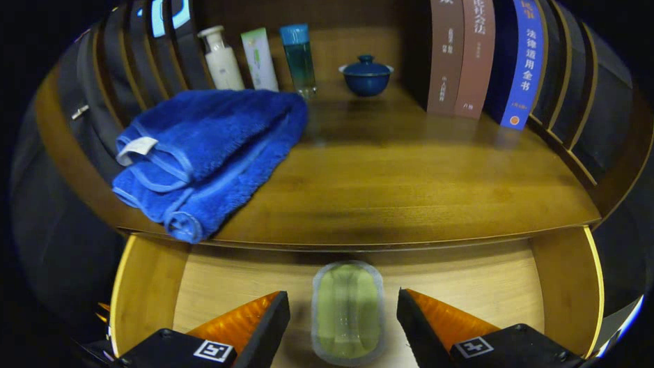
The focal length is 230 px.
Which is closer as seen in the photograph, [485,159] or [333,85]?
[485,159]

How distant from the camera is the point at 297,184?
0.186 metres

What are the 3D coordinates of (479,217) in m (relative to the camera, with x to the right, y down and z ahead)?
(0.110, 0.025, 0.136)

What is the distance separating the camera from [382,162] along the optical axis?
19.4 centimetres

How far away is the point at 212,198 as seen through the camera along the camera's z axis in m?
0.152

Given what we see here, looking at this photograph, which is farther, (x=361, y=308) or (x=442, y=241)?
(x=361, y=308)

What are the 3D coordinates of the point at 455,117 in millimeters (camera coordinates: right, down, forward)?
(159, -101, 245)

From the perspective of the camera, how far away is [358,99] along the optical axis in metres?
0.306

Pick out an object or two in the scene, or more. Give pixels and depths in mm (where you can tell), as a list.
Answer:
- pale green tube [260, 59]: 287 mm
- white bottle [221, 59]: 273 mm
- folded blue towel [212, 158]: 154 mm
- teal bottle [299, 59]: 286 mm
- wooden drawer [149, 286]
- blue lidded bowl [366, 76]: 266 mm

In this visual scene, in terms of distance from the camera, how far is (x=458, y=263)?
0.718ft

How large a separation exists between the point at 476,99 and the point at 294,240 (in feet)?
0.897

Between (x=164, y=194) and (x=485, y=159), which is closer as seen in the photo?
(x=164, y=194)

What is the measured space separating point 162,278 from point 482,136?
43.9 centimetres

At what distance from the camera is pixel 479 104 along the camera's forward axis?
0.223 m

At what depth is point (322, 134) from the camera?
24.0 centimetres

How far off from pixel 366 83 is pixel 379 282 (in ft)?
0.932

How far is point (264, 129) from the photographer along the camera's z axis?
20.3 centimetres

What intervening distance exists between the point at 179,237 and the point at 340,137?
18.1cm
